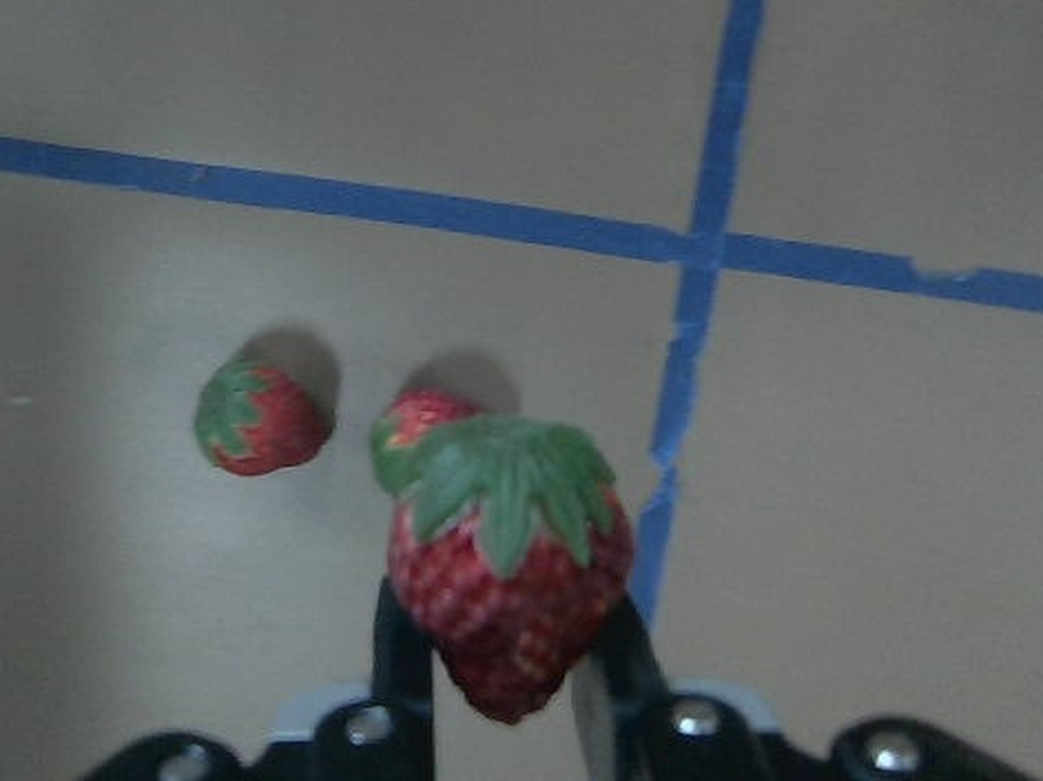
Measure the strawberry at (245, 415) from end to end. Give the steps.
True size ≈ 3.5 cm
Endpoints: (204, 388), (309, 458)
Size in the image = √((309 − 204)² + (458 − 388)²) = 126 px
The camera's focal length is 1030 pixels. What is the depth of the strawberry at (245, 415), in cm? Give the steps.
Depth = focal length × true size / size in the image = 1030 × 3.5 / 126 = 28.6 cm
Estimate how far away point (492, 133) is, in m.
0.276
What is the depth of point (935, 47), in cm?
26.0
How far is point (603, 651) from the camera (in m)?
0.134
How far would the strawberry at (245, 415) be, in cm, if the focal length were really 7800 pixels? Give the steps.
Depth = focal length × true size / size in the image = 7800 × 3.5 / 126 = 216.7 cm
